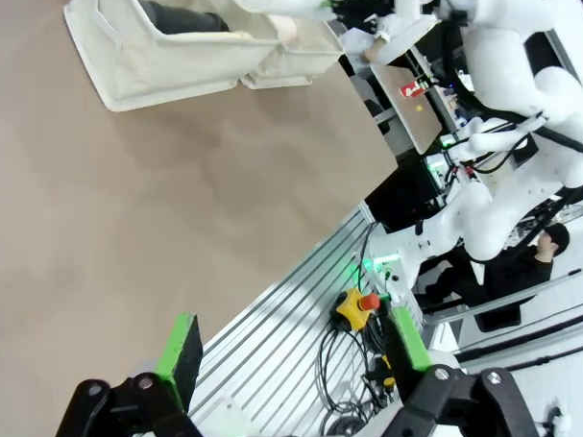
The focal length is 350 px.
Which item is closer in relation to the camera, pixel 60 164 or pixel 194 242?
pixel 60 164

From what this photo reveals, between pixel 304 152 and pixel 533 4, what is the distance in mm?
510

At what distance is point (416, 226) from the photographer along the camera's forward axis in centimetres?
97.3

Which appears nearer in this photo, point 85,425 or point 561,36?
point 85,425

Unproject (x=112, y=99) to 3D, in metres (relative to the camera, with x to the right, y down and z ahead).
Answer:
(-0.232, -0.156, 0.394)

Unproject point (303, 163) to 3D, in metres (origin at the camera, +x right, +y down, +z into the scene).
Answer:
(0.023, -0.108, 0.681)

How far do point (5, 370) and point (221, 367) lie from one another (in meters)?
0.372

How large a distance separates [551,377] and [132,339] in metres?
3.217

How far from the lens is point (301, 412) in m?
0.624

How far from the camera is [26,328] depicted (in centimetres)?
24.5

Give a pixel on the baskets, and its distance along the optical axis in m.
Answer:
(164,60), 0.367 m

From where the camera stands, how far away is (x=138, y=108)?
436 mm

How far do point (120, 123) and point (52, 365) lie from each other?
0.304m

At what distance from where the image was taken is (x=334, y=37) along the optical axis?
0.775 metres

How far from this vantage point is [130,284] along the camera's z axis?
1.137 feet

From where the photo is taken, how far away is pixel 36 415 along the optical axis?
8.55 inches

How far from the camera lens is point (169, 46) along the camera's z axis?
0.346m

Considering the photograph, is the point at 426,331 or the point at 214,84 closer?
the point at 214,84
